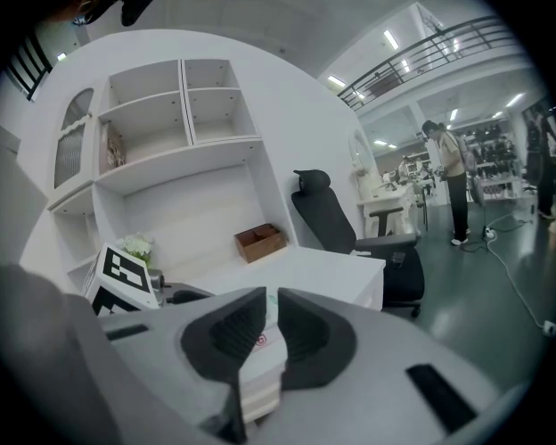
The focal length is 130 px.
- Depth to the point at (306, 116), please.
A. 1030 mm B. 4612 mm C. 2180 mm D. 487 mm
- A
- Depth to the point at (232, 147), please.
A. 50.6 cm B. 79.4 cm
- A
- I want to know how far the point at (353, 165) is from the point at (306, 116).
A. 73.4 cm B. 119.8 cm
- A
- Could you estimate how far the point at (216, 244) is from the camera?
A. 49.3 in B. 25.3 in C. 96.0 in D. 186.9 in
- B
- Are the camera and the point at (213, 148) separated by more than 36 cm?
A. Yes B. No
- A
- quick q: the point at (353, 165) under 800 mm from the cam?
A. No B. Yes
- A
